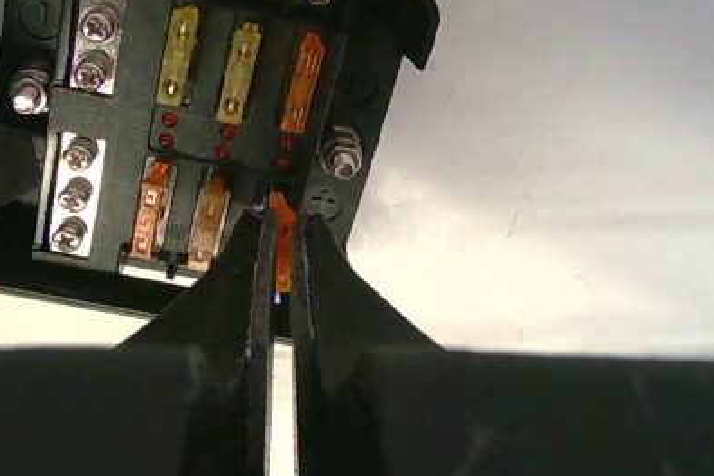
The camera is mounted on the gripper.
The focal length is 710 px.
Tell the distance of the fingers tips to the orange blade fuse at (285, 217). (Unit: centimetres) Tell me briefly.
Measured at the fingertips, my distance to the orange blade fuse at (285, 217) is 0.9 centimetres.
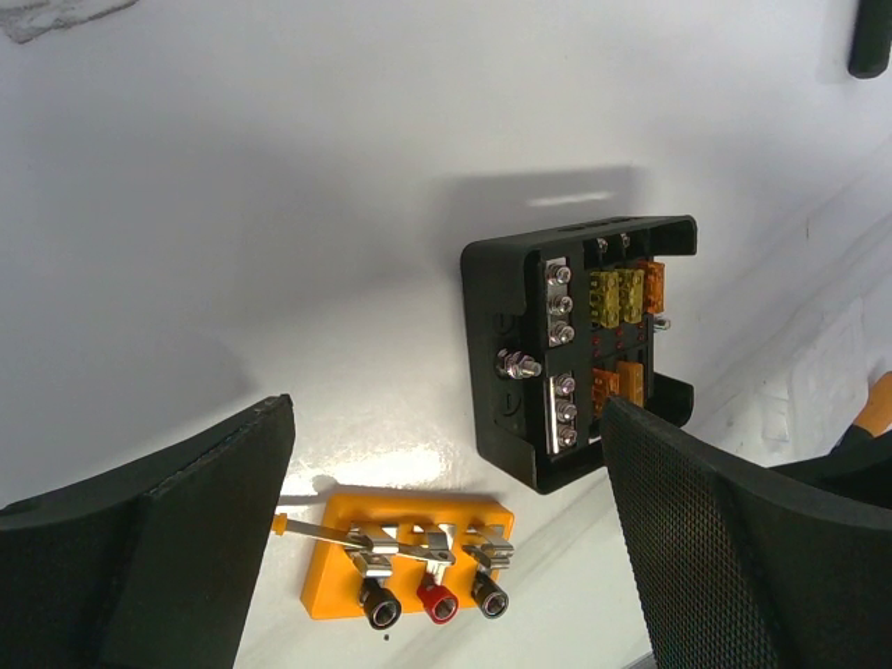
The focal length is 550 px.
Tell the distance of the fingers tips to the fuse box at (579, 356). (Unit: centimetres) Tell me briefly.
Measured at the fingertips, my distance to the fuse box at (579, 356) is 6.7 centimetres.
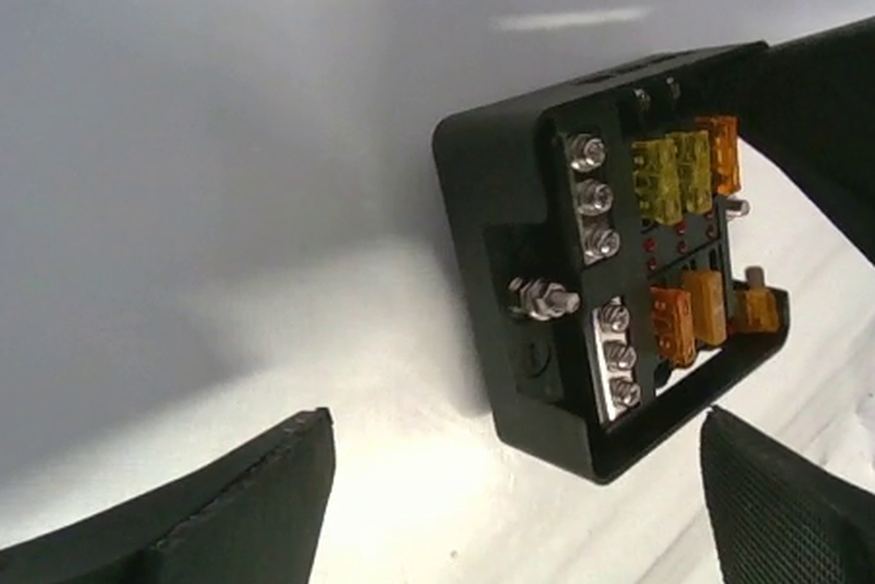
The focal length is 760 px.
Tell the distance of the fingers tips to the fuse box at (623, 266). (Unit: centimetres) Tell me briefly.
Measured at the fingertips, my distance to the fuse box at (623, 266) is 5.0 centimetres.
